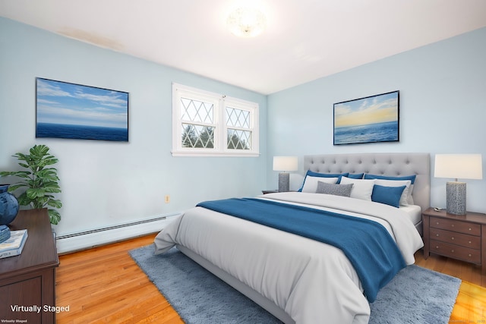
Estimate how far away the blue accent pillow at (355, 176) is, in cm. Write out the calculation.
Endpoints: (347, 175), (363, 175)
Physical span ≈ 22.4 cm
Span in the image = 363 - 347 = 16 px
Focal length ≈ 230 px
Depth = focal length · physical span / span in the image = 230 · 22.4 / 16 = 322.0 cm
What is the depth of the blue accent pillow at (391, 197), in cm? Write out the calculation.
Endpoints: (371, 195), (401, 195)
Physical span ≈ 33.9 cm
Span in the image = 401 - 371 = 30 px
Depth = focal length · physical span / span in the image = 230 · 33.9 / 30 = 259.9 cm
